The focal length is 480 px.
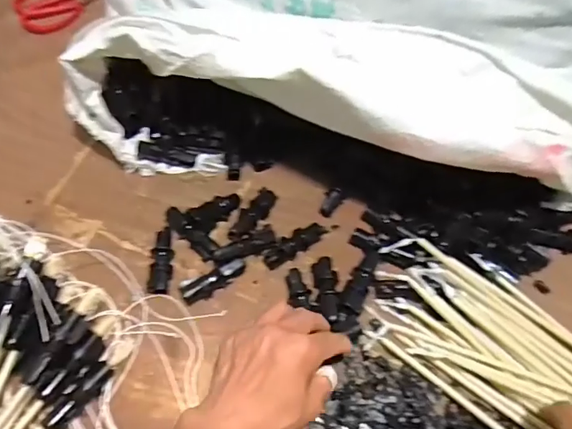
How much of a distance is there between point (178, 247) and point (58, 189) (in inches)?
5.87

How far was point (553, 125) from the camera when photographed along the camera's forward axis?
0.439m

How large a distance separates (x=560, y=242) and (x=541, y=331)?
0.106 metres

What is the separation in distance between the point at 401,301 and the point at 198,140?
27.2 centimetres

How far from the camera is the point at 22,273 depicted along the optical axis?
1.256 ft

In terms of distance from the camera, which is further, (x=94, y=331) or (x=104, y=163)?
(x=104, y=163)

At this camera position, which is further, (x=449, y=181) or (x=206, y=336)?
(x=449, y=181)

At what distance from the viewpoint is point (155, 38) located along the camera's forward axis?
0.425 metres

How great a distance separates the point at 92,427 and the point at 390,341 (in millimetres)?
265

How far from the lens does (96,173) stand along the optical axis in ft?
1.706

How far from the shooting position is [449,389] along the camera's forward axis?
426 millimetres

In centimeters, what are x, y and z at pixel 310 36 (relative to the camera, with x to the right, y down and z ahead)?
(2.1, -15.7, 42.7)

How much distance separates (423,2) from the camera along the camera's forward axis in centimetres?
43.9

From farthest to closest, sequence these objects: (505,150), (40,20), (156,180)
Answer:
(40,20)
(156,180)
(505,150)

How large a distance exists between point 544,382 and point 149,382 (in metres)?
0.338

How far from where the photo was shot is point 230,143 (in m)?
0.552

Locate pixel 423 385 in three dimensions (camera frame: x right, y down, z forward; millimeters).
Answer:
(120, 151, 434)

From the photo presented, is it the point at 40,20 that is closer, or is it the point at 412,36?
the point at 412,36

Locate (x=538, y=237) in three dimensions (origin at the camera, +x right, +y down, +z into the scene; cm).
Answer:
(25.5, 2.4, 50.7)

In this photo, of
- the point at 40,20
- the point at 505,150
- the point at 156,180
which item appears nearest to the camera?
the point at 505,150

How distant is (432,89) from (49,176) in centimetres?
39.6

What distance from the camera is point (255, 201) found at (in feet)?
1.660

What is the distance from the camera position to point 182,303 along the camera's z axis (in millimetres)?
450
